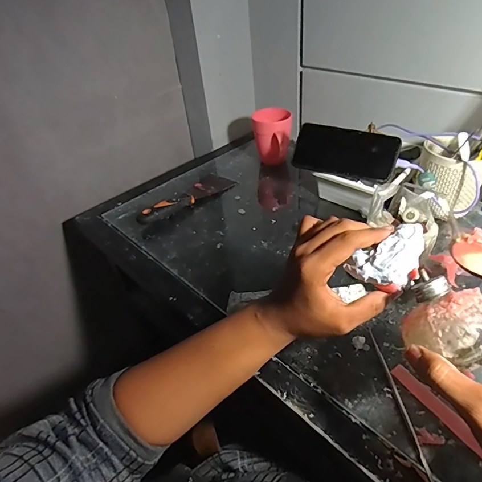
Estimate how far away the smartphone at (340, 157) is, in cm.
57.7
